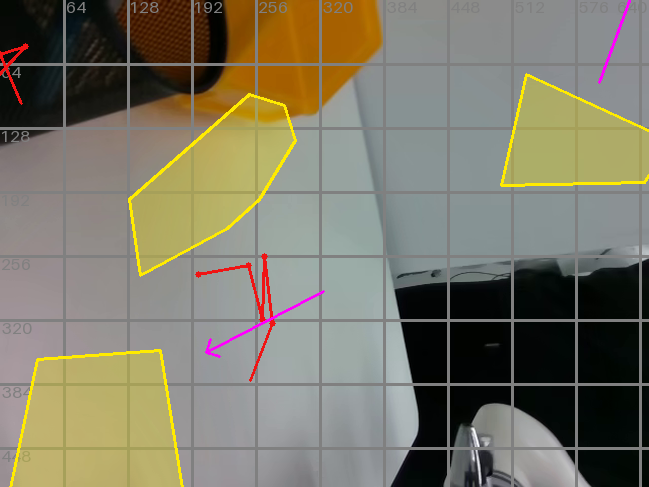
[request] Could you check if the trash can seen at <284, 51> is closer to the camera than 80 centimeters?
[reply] yes
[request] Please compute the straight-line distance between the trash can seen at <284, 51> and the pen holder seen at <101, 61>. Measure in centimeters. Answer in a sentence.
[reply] The segment joining the trash can seen at <284, 51> and the pen holder seen at <101, 61> has a length of 24.7 centimeters.
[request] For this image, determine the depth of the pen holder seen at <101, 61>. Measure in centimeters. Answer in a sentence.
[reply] The z-distance from the camera to the pen holder seen at <101, 61> is 21.1 centimeters.
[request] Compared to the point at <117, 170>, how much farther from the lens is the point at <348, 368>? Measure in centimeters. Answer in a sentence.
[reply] The extra depth of the point at <348, 368> over the point at <117, 170> is 26.2 centimeters.
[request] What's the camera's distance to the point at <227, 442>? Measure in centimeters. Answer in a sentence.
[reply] The scene depth at the point at <227, 442> is 39.6 centimeters.
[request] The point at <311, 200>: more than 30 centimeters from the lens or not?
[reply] yes
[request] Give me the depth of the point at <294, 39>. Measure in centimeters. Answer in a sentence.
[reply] The estimated depth of the point at <294, 39> from the camera is 44.1 centimeters.
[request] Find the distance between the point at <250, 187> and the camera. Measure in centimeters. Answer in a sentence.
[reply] The distance from the camera to the point at <250, 187> is 47.6 centimeters.
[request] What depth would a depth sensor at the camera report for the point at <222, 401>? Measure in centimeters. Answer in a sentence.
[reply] As far as I can tell, the point at <222, 401> is 39.8 centimeters from the camera.
